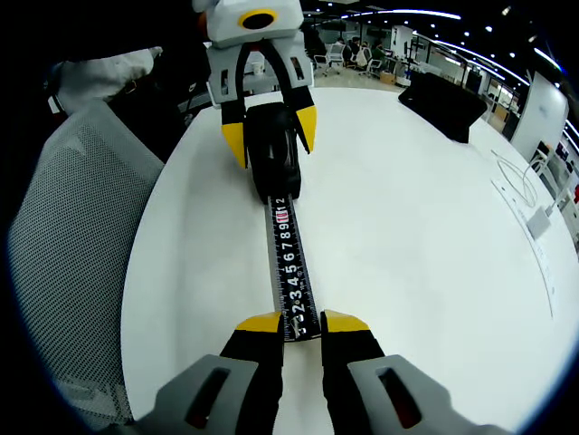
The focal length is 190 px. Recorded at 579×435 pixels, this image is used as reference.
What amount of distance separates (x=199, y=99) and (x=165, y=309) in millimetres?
1042

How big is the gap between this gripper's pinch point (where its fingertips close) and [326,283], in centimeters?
3.0

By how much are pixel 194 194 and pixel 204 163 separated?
0.218ft

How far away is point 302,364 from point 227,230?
0.446 feet

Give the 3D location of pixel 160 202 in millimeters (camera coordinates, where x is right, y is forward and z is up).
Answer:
(-184, 212, 27)

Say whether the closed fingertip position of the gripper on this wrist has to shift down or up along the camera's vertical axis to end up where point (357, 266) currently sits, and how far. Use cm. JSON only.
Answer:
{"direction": "up", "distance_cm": 2.5}

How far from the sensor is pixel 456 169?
0.227 metres

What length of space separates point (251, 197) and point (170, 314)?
0.146m

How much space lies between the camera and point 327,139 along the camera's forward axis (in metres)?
0.268

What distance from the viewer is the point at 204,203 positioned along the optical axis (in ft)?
0.667

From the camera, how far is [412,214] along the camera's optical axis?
0.179m

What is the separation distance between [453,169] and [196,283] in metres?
0.378

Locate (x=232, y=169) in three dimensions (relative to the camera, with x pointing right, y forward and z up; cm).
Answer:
(-8.6, 23.7, 7.0)

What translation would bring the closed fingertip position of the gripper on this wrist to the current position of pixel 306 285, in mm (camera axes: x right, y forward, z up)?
(3, 6, 17)

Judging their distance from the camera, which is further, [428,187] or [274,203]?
[428,187]

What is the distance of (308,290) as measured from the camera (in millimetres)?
129

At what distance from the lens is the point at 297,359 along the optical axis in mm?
110

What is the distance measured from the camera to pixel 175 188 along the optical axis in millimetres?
225

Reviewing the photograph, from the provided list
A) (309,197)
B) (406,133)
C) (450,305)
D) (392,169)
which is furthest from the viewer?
(406,133)

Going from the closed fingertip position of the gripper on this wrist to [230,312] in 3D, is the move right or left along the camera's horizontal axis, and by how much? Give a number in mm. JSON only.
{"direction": "left", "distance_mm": 56}

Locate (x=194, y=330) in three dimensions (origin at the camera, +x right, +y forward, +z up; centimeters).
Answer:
(-8.3, 12.2, -8.7)

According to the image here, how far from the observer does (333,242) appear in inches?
6.52

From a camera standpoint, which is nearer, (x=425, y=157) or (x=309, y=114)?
(x=309, y=114)

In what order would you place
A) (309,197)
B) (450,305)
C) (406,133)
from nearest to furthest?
(450,305) < (309,197) < (406,133)

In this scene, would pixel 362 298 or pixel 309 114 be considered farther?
pixel 309 114

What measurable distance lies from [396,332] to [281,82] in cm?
23.7

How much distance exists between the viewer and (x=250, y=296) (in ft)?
0.459
